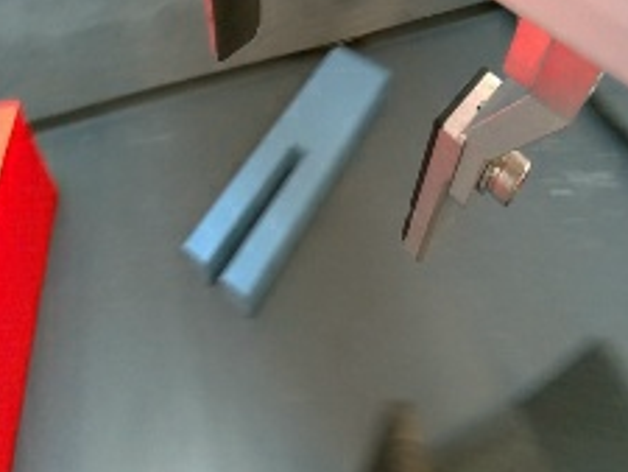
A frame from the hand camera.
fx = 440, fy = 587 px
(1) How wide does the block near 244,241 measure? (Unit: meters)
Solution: approx. 0.042 m
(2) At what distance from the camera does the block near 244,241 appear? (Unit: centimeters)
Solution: approx. 23.4 cm
